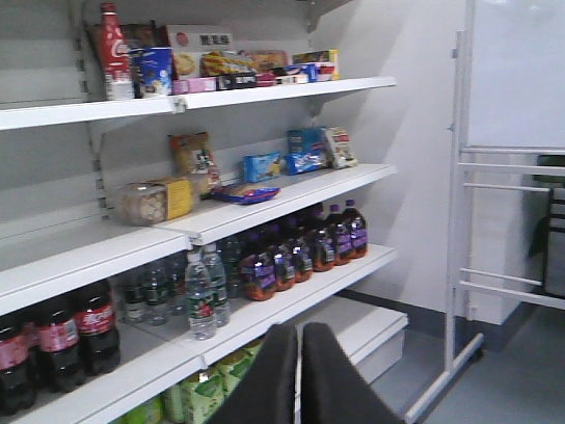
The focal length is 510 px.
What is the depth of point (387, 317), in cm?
182.9
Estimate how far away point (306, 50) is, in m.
1.868
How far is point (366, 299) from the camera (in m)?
2.206
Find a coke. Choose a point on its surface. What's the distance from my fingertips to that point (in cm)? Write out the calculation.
Where the fingertips would meet: pixel (296, 363), depth ≈ 12.0 cm
Coke: pixel (93, 306), depth ≈ 110.6 cm
Ahead = object depth − fingertip depth = 110.6 − 12.0 = 98.6 cm
Right of the fingertips ≈ -43.1 cm
Down from the fingertips ≈ 12.2 cm
Distance = √(ahead² + right² + down²) = √(98.6² + (-43.1)² + 12.2²) = 108.3 cm
